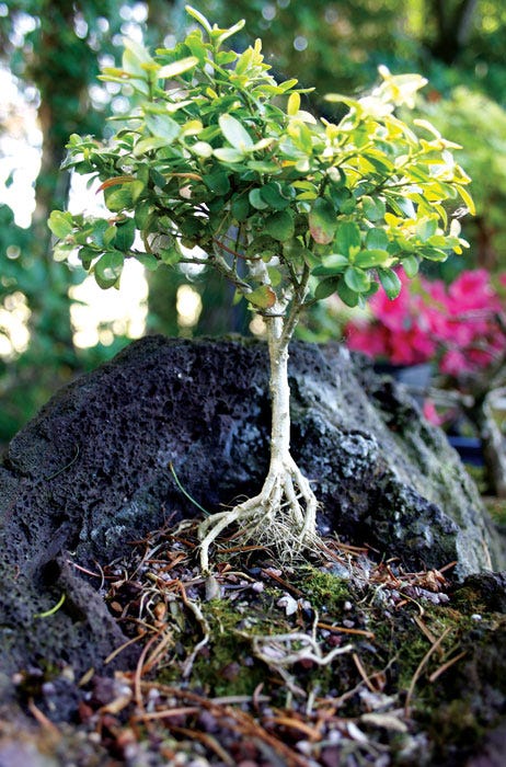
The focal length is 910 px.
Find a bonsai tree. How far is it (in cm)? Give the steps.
Position in the image: (264, 213)
Endpoints: (194, 11), (312, 541)
Size in the image = √((312 − 194)² + (541 − 11)²) = 543 px
True size ≈ 20.0 cm
Depth = focal length × true size / size in the image = 910 × 20.0 / 543 = 33.5 cm
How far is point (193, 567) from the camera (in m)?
0.370
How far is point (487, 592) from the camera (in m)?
0.359
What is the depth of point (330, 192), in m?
0.325
